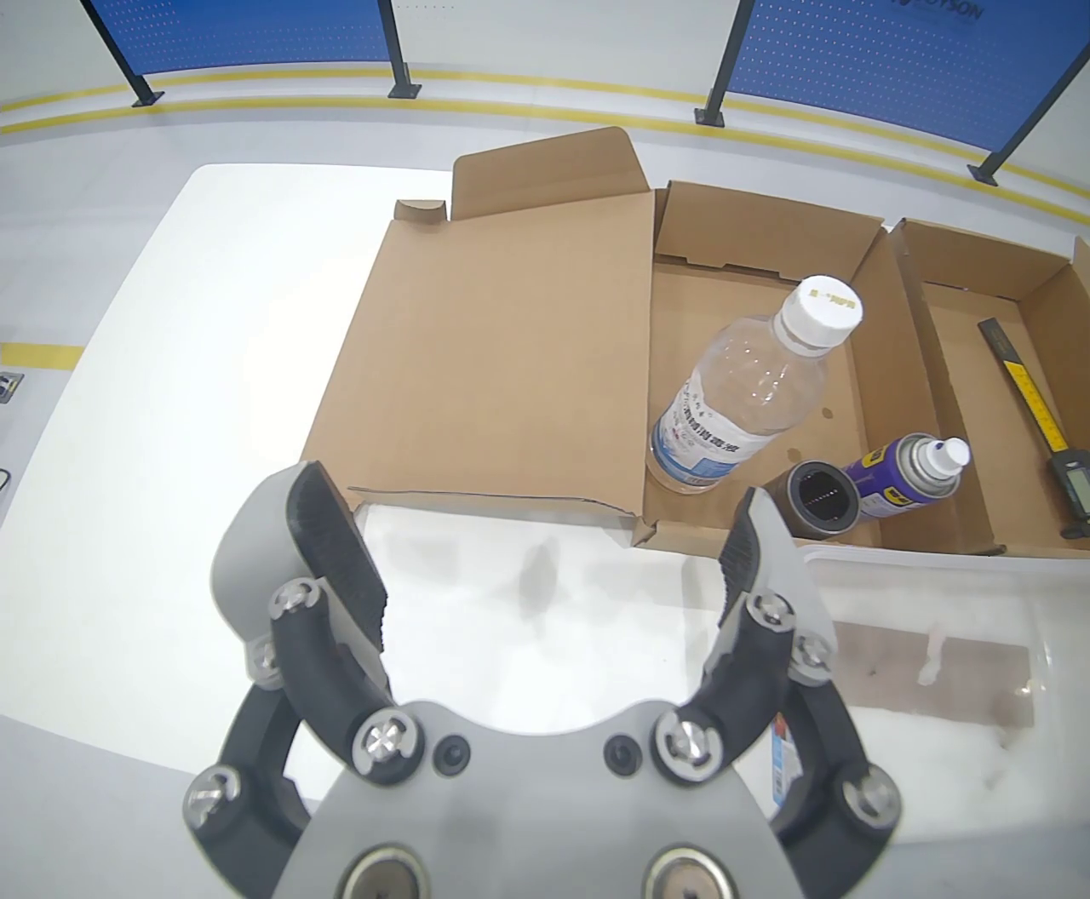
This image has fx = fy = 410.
Of the two, the bin and the purple spray can, the farther is the bin.
To fit around the purple spray can, the fingers should spread 1.7 inches.
